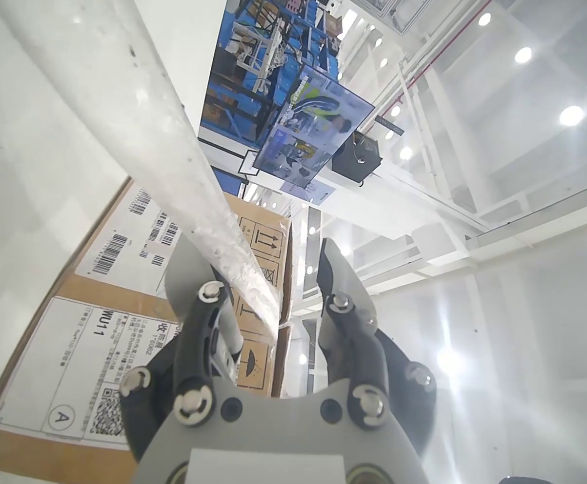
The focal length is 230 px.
<question>The hanging screen at pixel (315, 129) is how far from the barcode-labelled cardboard box at pixel (106, 324)? No need to be exact. Answer in a sentence.</question>
<answer>A string stretched from the barcode-labelled cardboard box at pixel (106, 324) to the hanging screen at pixel (315, 129) would measure 275 centimeters.</answer>
<question>What depth would a depth sensor at the camera report for the hanging screen at pixel (315, 129)? No need to be exact. Answer in a sentence.</question>
<answer>The distance between the lens and the hanging screen at pixel (315, 129) is 255 centimeters.</answer>
<question>need distance the surface at (489, 464) to the surface at (203, 125)
No need to be exact. Answer in a sentence.</question>
<answer>The surface at (489, 464) and the surface at (203, 125) are 704 centimeters apart.</answer>
<question>How far is it from the surface at (507, 127) over to the surface at (405, 155)? No need to be exact. Answer in a sentence.</question>
<answer>As the crow flies, the surface at (507, 127) to the surface at (405, 155) is 169 centimeters.</answer>
<question>What depth would a depth sensor at the camera report for the barcode-labelled cardboard box at pixel (106, 324)? No need to be exact. Answer in a sentence.</question>
<answer>The camera depth at the barcode-labelled cardboard box at pixel (106, 324) is 15 centimeters.</answer>
<question>From the camera, how far is the surface at (489, 464)? No need to be exact. Answer in a sentence.</question>
<answer>The z-distance from the camera to the surface at (489, 464) is 354 centimeters.</answer>
<question>Which of the surface at (405, 155) or the surface at (273, 58) is the shorter distance from the camera? Answer in a sentence.</question>
<answer>Between the surface at (405, 155) and the surface at (273, 58), the one more in the foreground is the surface at (273, 58).</answer>
<question>Depth estimate for the surface at (507, 127), please. No need to be exact. Answer in a sentence.</question>
<answer>The range from the camera to the surface at (507, 127) is 388 centimeters.</answer>
